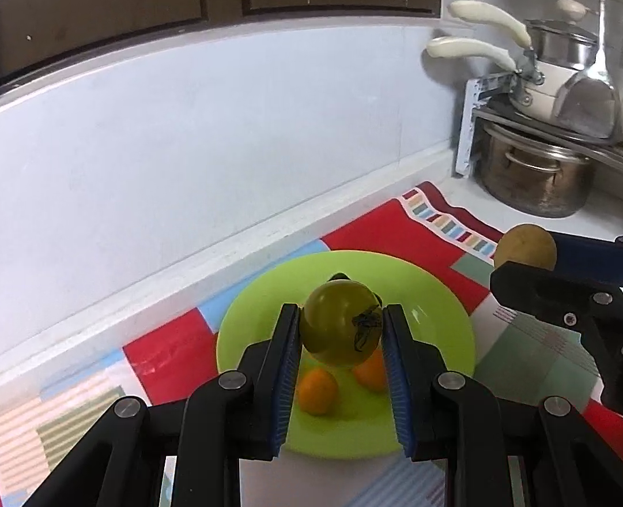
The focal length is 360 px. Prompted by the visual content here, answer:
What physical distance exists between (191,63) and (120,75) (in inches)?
2.22

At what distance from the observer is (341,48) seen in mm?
306

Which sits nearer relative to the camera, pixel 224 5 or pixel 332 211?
pixel 224 5

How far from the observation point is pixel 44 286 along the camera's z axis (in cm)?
23.2

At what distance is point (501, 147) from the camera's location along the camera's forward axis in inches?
16.44

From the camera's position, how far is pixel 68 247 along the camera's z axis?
23.5cm

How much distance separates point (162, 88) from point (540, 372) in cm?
38.7

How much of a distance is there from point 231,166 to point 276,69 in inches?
3.72

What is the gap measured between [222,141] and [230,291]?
0.14m

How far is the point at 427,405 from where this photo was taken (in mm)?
75

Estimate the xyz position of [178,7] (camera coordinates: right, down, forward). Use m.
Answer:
(-0.127, -0.217, 0.248)

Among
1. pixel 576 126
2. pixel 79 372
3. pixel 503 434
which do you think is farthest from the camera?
pixel 576 126

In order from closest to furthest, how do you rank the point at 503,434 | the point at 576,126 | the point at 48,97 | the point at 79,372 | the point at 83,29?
the point at 503,434
the point at 48,97
the point at 83,29
the point at 79,372
the point at 576,126

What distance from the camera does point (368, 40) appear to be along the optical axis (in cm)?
32.0

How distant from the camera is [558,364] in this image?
0.828ft

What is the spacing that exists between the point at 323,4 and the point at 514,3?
0.36 m

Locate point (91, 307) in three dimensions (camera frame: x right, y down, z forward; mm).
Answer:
(-196, 51, 271)

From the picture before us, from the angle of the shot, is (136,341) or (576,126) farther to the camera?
(576,126)

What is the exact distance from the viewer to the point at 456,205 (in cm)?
46.2

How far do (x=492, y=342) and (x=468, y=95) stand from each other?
0.34 meters

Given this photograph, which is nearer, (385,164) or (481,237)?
(481,237)

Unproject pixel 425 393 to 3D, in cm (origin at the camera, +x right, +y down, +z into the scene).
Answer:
(2.7, 3.4, 7.9)

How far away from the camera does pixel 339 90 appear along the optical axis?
1.093ft
